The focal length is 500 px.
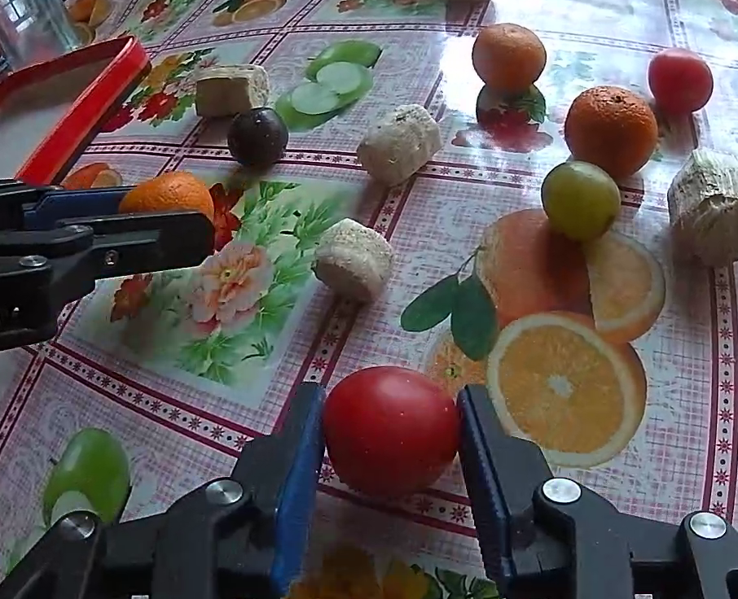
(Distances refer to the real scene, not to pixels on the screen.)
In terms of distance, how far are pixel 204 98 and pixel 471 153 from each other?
14.4 centimetres

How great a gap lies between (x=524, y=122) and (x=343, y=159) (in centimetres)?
8.1

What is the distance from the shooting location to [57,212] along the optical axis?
155mm

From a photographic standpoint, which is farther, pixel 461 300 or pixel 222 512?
pixel 461 300

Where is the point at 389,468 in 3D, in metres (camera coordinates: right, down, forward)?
(0.004, 0.037, 0.106)

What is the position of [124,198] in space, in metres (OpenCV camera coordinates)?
(-0.087, -0.034, 0.161)

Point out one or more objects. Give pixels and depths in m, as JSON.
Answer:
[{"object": "red tomato", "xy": [391, 428], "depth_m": 0.106}]

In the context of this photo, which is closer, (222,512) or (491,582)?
(222,512)

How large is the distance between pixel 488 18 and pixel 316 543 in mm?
282

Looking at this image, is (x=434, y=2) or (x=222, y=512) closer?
(x=222, y=512)

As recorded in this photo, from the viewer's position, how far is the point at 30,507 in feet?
0.47

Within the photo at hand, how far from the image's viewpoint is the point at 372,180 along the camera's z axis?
7.82 inches

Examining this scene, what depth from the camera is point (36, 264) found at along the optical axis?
0.313 feet

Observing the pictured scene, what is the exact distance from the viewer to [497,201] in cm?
17.9

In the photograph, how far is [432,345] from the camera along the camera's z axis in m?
0.15

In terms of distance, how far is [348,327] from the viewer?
0.16 metres

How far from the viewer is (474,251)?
168 millimetres

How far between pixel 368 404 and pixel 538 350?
0.06m
